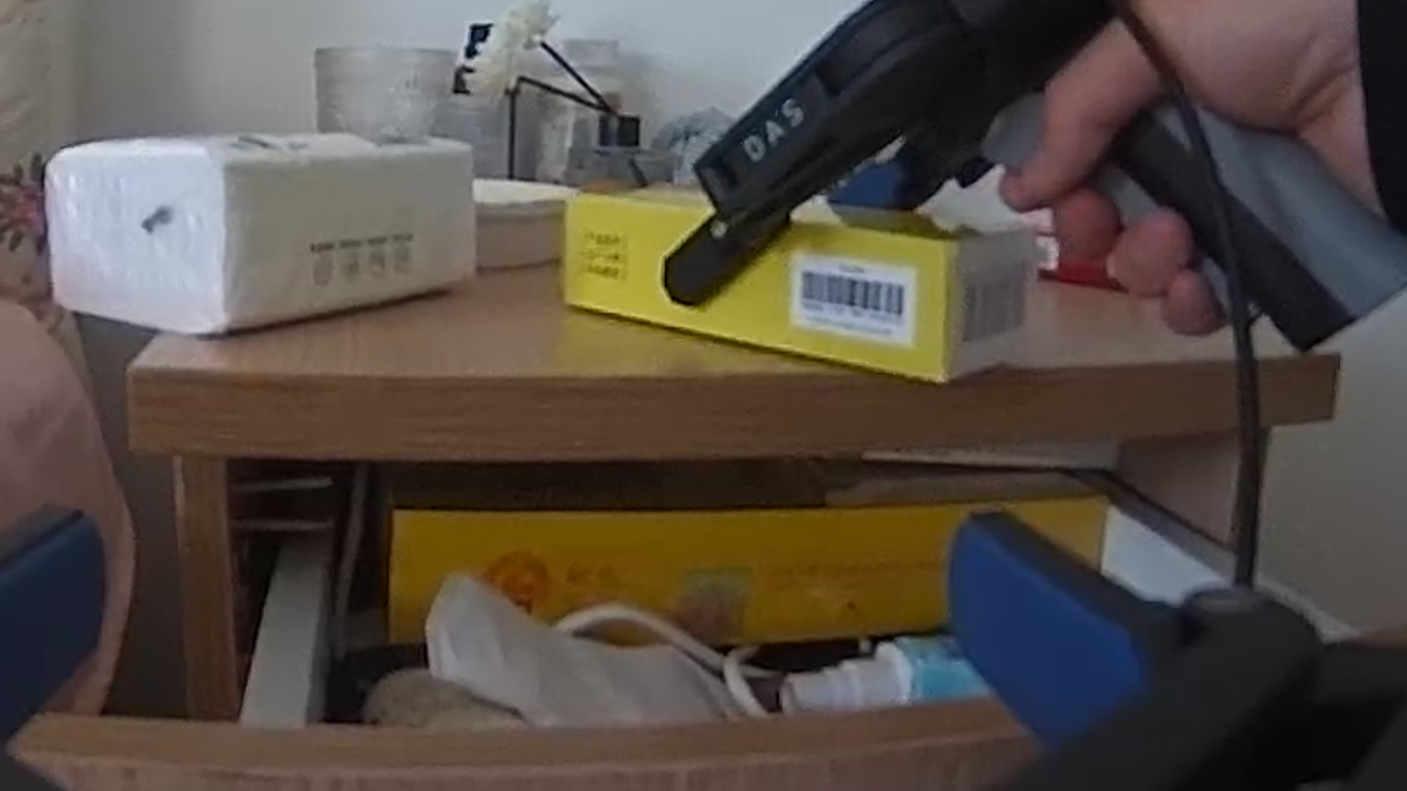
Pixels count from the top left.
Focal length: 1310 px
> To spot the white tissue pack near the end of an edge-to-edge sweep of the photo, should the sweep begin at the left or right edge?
right
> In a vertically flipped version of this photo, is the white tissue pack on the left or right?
left
